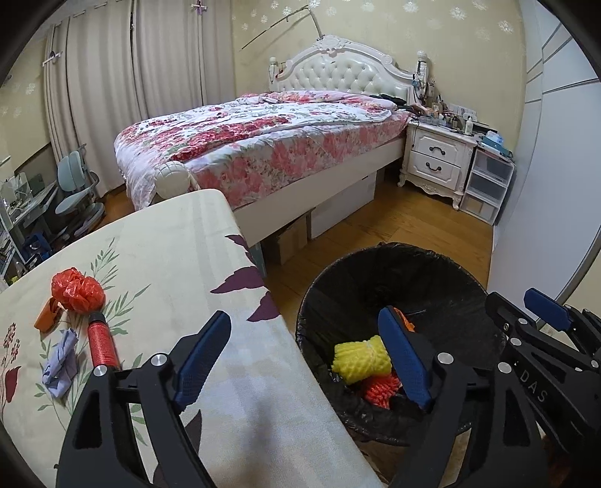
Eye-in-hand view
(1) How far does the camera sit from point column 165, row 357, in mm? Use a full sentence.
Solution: The range from the camera to point column 165, row 357 is 66 mm.
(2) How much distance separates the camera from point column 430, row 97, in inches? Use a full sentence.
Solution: Measured from the camera, point column 430, row 97 is 56.3 in away.
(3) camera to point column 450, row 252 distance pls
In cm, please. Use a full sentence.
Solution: Along the camera's viewing axis, point column 450, row 252 is 115.6 cm out.
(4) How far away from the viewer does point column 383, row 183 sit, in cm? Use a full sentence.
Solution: The distance from the camera to point column 383, row 183 is 180.1 cm.
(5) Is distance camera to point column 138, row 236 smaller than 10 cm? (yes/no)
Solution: no
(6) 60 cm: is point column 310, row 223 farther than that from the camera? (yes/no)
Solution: yes
